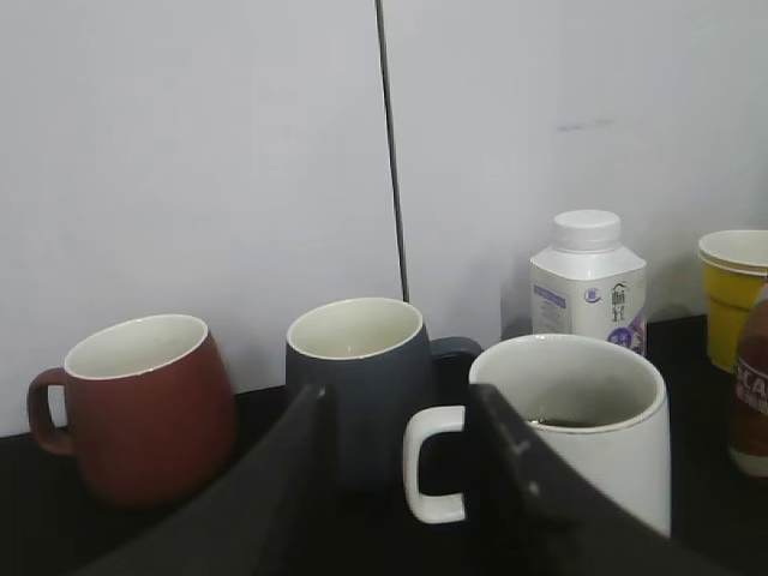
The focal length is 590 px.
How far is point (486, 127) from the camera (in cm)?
42.1
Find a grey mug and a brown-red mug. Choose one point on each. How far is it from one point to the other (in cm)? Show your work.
Grey mug: pixel (361, 384), depth: about 30.2 cm
Brown-red mug: pixel (138, 402), depth: about 31.1 cm
Gap in the image plane: about 11.7 cm
Depth gap = 31.1 - 30.2 = 0.9 cm
Distance = sqrt(gap in the image plane^2 + depth gap^2) = sqrt(11.7^2 + 0.9^2) = 11.7 cm
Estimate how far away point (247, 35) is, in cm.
37.7
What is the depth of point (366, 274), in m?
0.434
